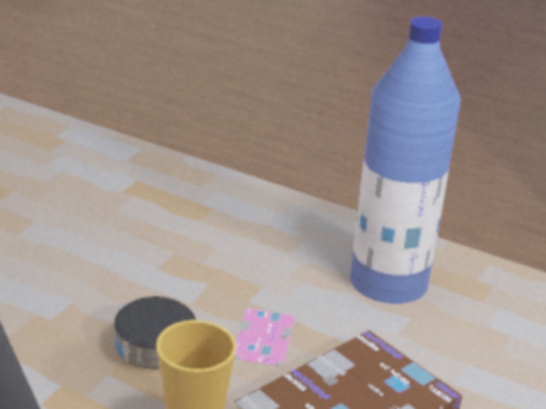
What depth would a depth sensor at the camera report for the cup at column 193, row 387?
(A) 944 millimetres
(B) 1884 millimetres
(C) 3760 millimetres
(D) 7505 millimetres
(A) 944 millimetres

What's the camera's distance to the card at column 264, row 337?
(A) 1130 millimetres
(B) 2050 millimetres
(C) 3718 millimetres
(A) 1130 millimetres

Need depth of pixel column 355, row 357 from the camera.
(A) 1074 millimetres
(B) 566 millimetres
(A) 1074 millimetres

